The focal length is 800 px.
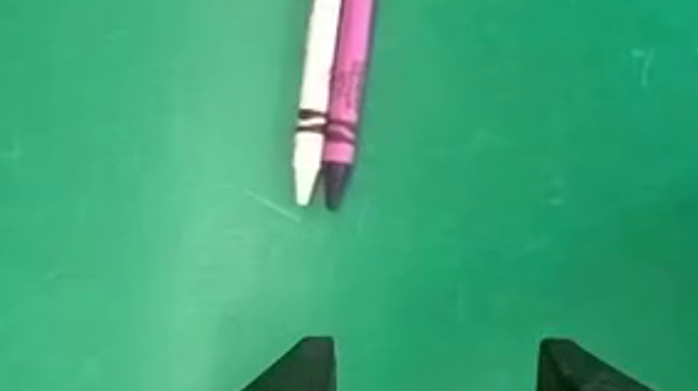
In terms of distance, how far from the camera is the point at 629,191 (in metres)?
0.229

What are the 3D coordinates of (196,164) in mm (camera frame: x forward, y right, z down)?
(235, -43, -9)

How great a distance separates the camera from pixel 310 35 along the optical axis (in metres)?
0.232

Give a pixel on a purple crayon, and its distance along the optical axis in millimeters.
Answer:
(357,30), 231 millimeters

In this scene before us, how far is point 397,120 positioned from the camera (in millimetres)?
234

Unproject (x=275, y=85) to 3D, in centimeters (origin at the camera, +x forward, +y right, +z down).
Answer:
(23.6, -2.1, -3.1)

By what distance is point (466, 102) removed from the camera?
0.234 metres

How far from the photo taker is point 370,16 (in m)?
0.233

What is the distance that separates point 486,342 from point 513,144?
57 mm

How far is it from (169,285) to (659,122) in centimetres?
14.8

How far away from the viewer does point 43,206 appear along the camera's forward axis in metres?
0.235

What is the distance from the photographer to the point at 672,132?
231 mm

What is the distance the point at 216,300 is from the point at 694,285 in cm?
13.6

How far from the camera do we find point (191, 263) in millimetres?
232

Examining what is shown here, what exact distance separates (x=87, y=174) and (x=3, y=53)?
0.143ft
